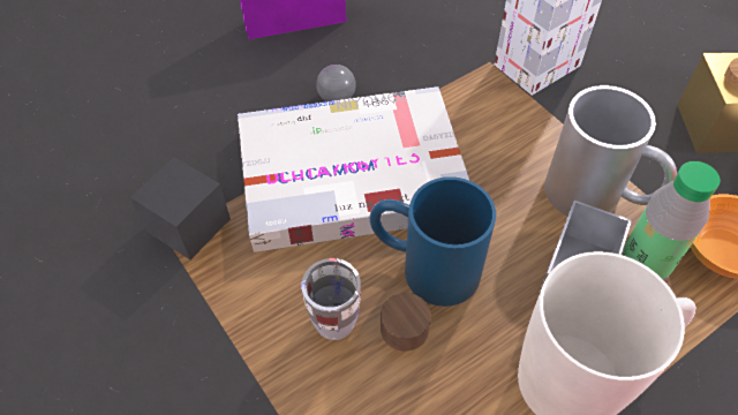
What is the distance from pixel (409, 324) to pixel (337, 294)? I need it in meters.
around 0.071 m
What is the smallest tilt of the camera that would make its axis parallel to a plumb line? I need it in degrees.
around 35°
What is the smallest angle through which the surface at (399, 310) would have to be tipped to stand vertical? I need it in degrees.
around 90°
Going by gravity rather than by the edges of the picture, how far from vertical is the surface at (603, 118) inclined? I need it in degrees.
around 0°
